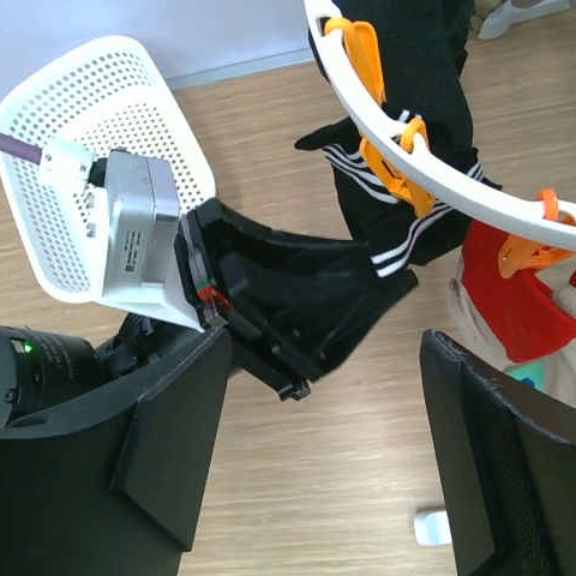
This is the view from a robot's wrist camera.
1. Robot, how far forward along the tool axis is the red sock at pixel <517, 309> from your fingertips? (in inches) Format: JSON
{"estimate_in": 2.5}
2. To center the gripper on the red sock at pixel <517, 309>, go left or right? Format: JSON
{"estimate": "right"}
